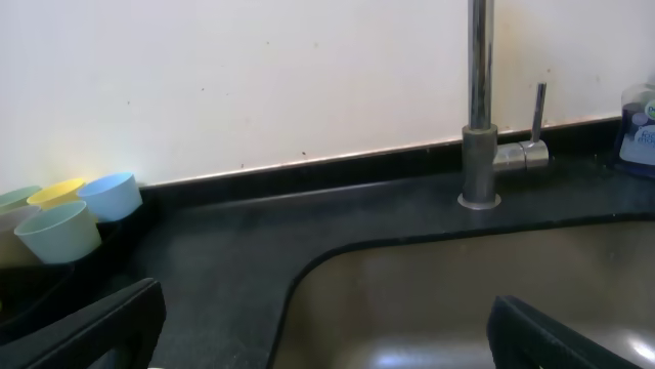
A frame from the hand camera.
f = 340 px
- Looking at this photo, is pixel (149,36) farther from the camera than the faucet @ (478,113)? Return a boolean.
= True
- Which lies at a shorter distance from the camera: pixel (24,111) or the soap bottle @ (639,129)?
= soap bottle @ (639,129)
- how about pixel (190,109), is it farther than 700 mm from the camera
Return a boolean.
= False
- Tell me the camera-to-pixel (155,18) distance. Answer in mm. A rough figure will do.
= 450
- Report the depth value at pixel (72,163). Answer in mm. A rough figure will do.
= 555
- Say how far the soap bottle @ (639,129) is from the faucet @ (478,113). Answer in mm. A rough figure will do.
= 208
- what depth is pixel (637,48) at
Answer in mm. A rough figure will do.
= 427
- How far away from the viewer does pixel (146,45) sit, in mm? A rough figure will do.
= 465
